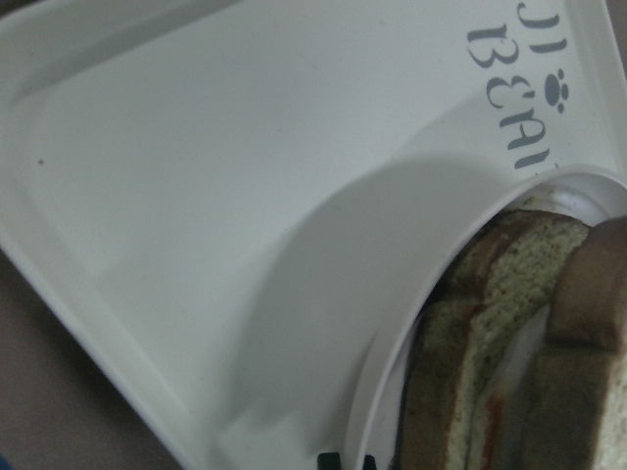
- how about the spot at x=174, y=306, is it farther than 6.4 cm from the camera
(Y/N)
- Y
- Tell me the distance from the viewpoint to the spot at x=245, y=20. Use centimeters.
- about 14.4 cm
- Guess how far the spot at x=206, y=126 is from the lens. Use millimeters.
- about 140 mm
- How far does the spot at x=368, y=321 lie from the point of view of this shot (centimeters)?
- about 17.5 cm
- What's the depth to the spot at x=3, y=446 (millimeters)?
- about 118 mm
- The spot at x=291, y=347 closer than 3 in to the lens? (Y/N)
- N
